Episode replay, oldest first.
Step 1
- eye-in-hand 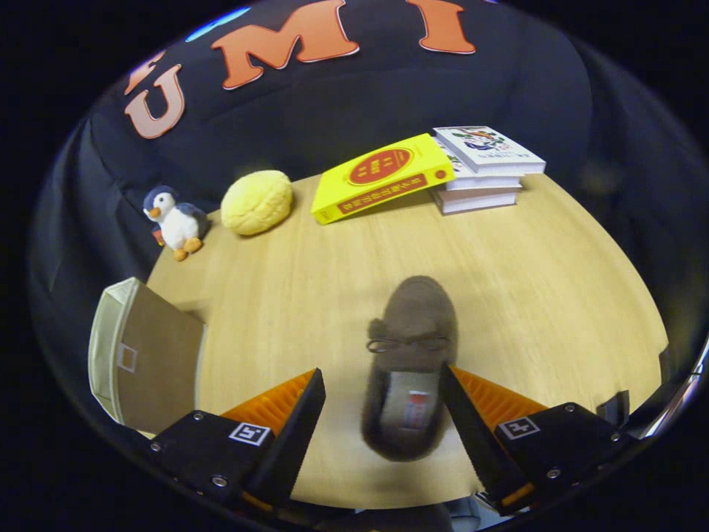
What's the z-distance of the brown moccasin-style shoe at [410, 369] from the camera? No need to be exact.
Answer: About 18 centimeters.
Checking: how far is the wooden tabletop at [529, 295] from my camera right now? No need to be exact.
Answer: Somewhere near 26 centimeters.
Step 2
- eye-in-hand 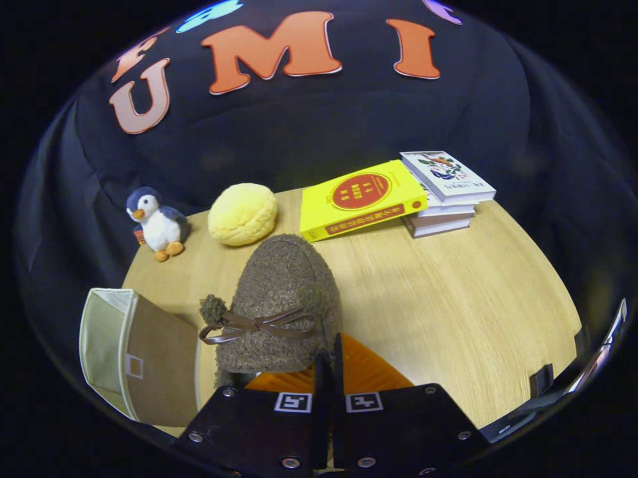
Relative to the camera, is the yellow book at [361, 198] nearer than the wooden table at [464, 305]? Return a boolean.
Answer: false
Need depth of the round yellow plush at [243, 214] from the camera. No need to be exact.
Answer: It's roughly 44 centimeters from the lens.
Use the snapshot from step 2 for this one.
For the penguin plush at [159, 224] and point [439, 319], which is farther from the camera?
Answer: The penguin plush at [159, 224], I'd say.
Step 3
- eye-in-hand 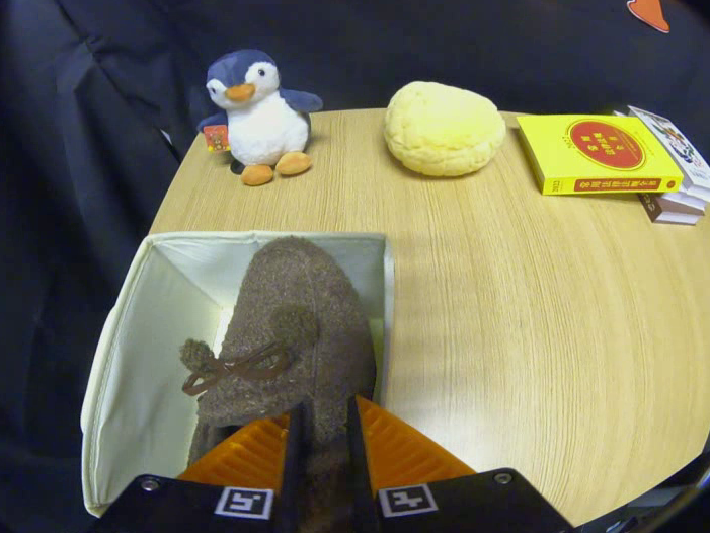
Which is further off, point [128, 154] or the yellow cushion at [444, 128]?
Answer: Point [128, 154] is further.
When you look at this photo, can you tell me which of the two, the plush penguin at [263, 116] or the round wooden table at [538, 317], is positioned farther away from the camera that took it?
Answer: I'd go with the plush penguin.
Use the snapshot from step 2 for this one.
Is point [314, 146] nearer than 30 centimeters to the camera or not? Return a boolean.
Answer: false
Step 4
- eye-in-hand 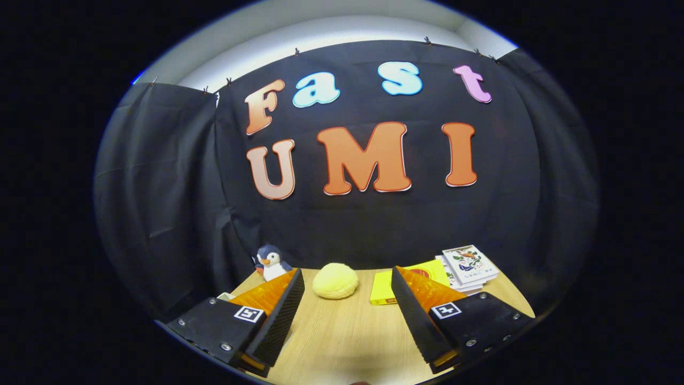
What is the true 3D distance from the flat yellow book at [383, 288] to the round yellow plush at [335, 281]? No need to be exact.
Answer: ~17 centimeters
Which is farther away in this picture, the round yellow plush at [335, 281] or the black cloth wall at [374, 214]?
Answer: Looks like the black cloth wall.
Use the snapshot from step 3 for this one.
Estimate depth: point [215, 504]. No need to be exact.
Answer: I'd estimate 6 centimeters.
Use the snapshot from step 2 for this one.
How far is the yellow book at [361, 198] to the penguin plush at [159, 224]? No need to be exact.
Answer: It comes to 52 centimeters.
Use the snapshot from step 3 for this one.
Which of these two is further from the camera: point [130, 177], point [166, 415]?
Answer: Point [130, 177] is the farther one.
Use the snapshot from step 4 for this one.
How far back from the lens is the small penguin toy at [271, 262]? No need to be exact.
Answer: 61 centimeters from the camera.
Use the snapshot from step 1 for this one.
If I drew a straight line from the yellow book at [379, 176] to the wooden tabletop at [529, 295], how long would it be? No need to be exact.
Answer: 33 centimeters
